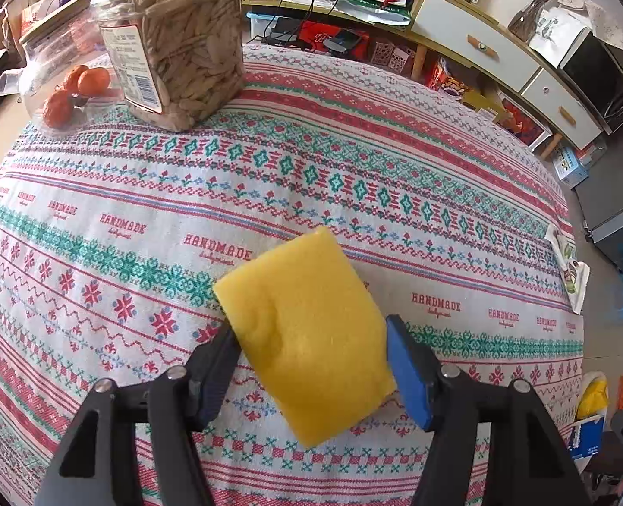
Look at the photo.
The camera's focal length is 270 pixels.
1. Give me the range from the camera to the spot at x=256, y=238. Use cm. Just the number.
14.7
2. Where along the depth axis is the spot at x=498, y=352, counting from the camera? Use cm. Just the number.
15.1
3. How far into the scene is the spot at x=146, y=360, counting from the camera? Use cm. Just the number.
11.3
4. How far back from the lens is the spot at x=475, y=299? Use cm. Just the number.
16.2
